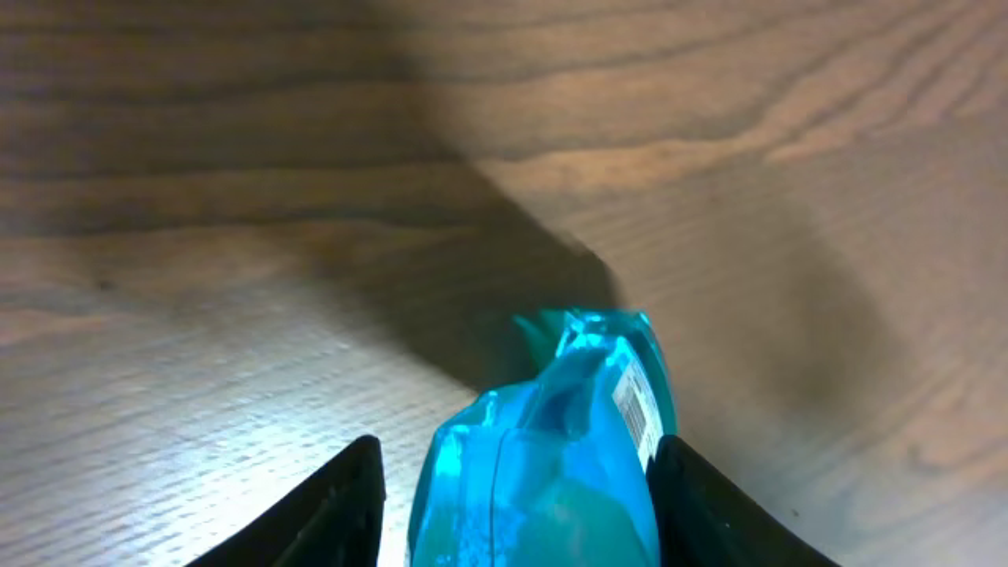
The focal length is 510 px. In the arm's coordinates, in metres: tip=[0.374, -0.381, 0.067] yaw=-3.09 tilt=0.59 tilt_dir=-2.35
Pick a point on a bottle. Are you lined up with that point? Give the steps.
Bottle: pixel (544, 459)
Going straight down, the gripper lands at: (502, 465)
Gap right in the image ≈ -0.003 m
Gap up in the image ≈ 0.008 m
Image right, in the arm's axes = (cos(yaw), sin(yaw)) = (cos(-3.09), sin(-3.09)) = (-0.999, -0.052)
Image up, in the arm's axes = (-sin(yaw), cos(yaw)) = (0.052, -0.999)
Move = gap right × image right + gap up × image up = -0.003 × (-0.999, -0.052) + 0.008 × (0.052, -0.999) = (0.003, -0.008) m
Target = tip + move = (0.374, -0.381) + (0.003, -0.008) = (0.377, -0.389) m
Length of the move = √(0.003² + (-0.008)²) = 0.009 m
Lined up (within 0.02 m)? 0.009 < 0.02, so yes
